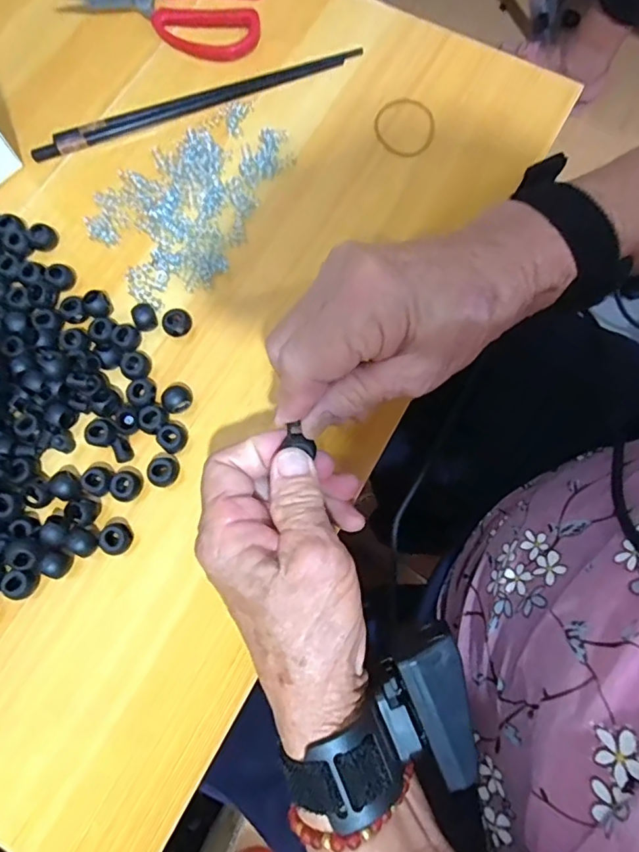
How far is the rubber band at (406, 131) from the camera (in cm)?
37.5
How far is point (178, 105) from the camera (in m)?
0.374
